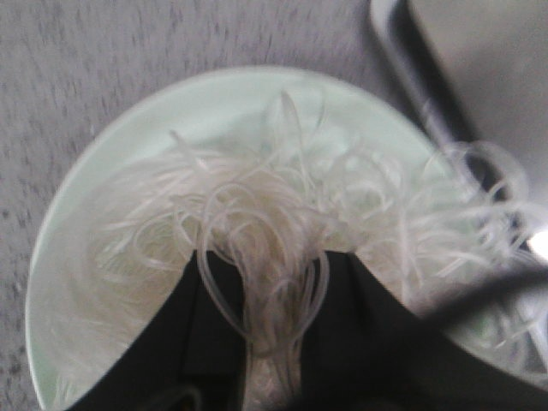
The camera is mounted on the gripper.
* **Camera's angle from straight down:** 9 degrees
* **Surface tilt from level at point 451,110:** 67 degrees
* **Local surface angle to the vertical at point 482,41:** 88 degrees
